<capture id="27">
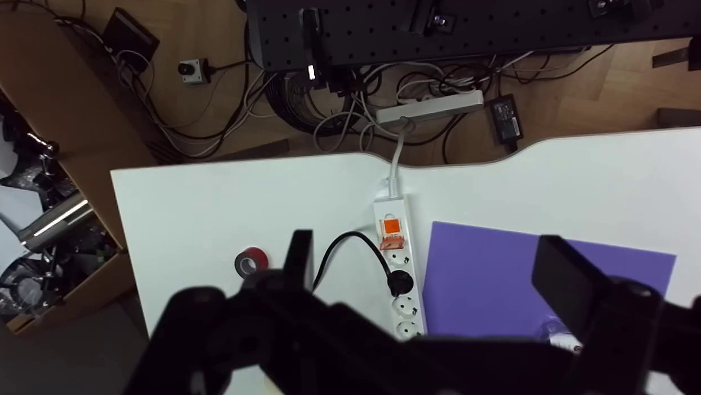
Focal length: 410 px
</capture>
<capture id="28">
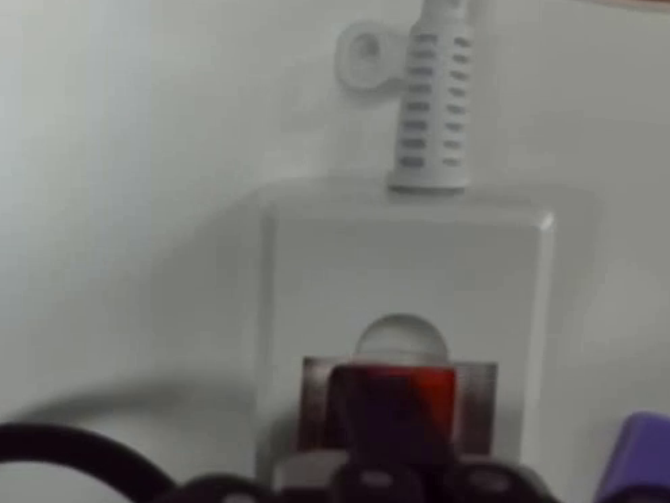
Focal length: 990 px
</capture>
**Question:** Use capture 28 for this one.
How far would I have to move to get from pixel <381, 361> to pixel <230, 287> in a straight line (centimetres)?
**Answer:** distance from pixel <381, 361> to pixel <230, 287> is roughly 4.0 centimetres

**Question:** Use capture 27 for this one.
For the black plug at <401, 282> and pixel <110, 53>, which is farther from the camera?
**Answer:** Out of the black plug at <401, 282> and pixel <110, 53>, the one further from the camera is pixel <110, 53>.

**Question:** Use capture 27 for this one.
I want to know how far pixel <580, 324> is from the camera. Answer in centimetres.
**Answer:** The camera depth at pixel <580, 324> is 13.0 centimetres.

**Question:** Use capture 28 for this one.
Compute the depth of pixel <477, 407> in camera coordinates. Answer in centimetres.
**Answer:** Pixel <477, 407> appears at a camera distance of 17.6 centimetres.

